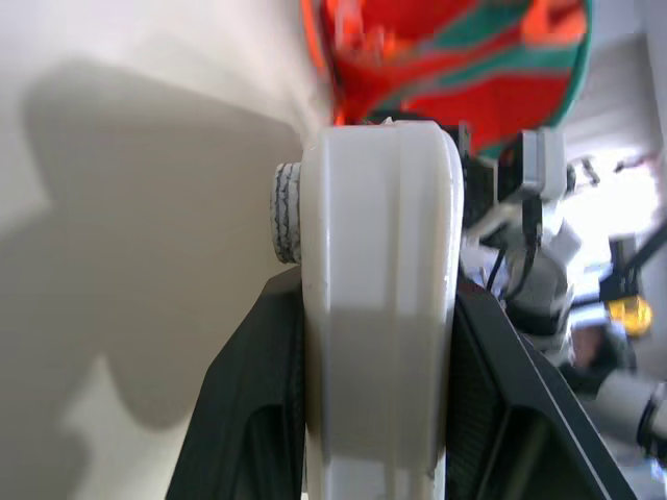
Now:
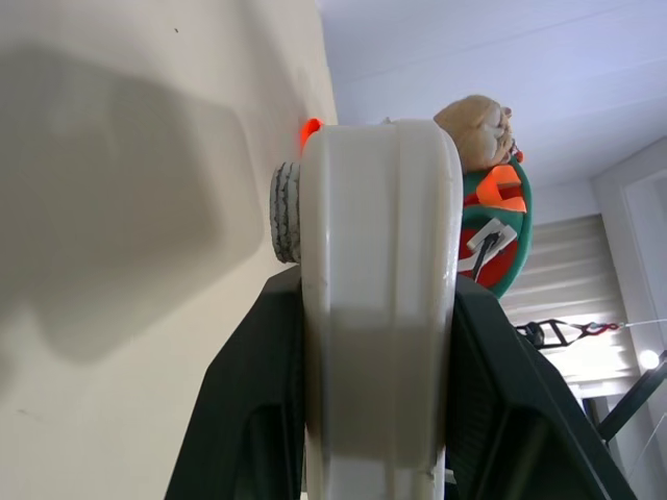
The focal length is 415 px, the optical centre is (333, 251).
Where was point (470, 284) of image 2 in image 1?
on the gripper
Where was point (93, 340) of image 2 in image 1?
[21, 282]
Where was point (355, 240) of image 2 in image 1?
moved
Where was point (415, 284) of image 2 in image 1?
moved
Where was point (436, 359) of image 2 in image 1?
on the gripper
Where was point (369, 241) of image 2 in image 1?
moved
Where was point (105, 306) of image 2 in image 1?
[26, 231]
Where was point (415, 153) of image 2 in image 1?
moved
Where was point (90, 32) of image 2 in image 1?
out of view
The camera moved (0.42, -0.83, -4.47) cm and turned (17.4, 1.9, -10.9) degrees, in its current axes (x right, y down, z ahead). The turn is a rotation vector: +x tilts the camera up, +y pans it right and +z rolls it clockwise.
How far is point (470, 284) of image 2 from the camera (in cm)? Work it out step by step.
Same point in image 1: it moves with the camera, so can't triangulate
Depth by eye: about 7.8 cm
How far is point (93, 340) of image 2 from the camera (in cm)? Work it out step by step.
Same point in image 1: (21, 282)
Lens distortion: small
With the camera's turn undone = (21, 282) rotated by (-17.4, -1.9, 10.9) degrees = (-30, 349)
Shift in x = -30 - 93 = -123 px
Pixels from centre = -30 - 333 = -363 px
Depth = (focal length * move right - pixels from centre * move ahead) / shift = (415 * 0.42 - (-363) * (-4.47)) / (-123) = (174.3 - 1622.61) / (-123) = -1448.31 / (-123) = 11.8 cm
